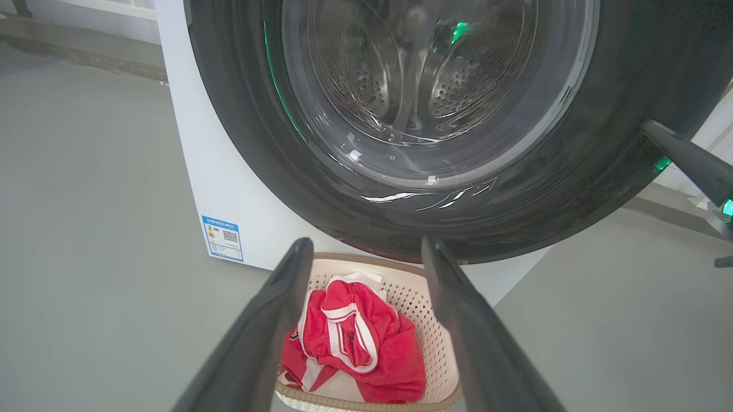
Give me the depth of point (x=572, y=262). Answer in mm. 848
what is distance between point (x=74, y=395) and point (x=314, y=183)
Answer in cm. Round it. 48
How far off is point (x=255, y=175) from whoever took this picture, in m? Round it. 0.44
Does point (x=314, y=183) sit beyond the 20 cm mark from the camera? yep
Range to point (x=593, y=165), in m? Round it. 0.31
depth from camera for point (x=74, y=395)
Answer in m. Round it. 0.38
